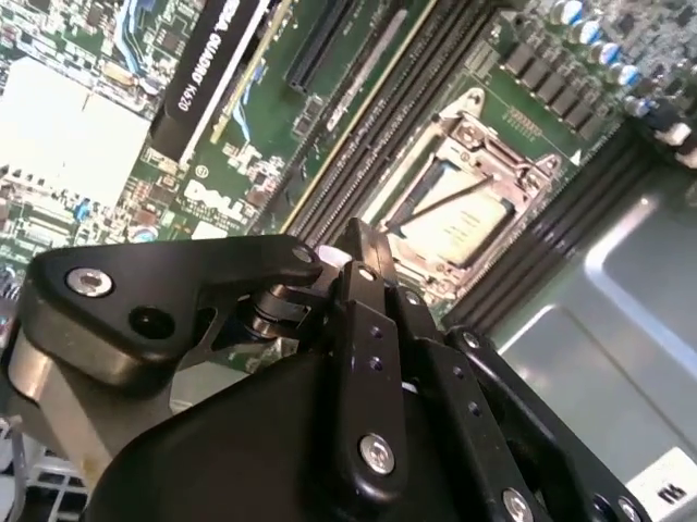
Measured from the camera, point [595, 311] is 0.230 m away.
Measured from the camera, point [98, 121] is 0.158 m away.
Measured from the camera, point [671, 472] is 0.173 m away.
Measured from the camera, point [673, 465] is 0.173 m away.
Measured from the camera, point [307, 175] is 0.188 m away.
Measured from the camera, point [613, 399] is 0.202 m away.
